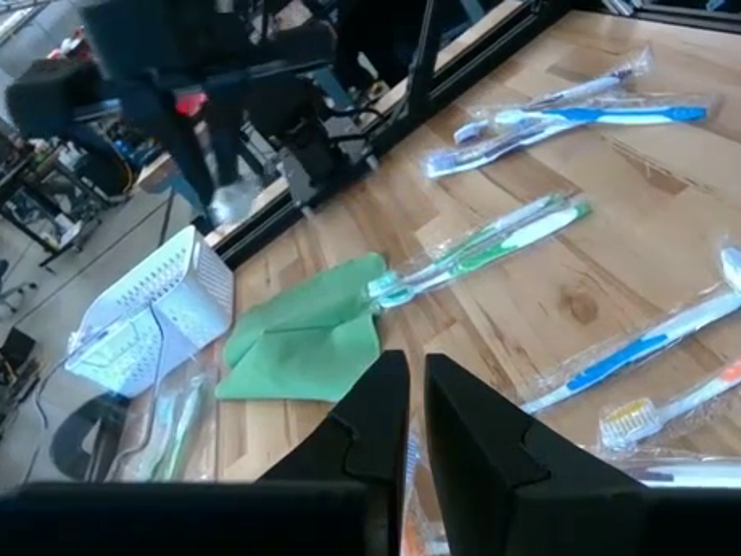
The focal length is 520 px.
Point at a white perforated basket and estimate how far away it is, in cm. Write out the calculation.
Position in the image: (176, 292)
Endpoints: (83, 376), (223, 265)
Size in the image = sqrt((223 - 83)^2 + (376 - 265)^2) = 179 px
Real size ≈ 20.5 cm
Depth = focal length * real size / size in the image = 520 * 20.5 / 179 = 59.6 cm
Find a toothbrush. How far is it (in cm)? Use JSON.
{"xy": [724, 305], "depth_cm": 28.0}
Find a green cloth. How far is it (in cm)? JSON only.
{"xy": [305, 347], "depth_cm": 46.8}
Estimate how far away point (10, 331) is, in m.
4.277
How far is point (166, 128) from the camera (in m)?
0.303
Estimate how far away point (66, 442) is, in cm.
59.6
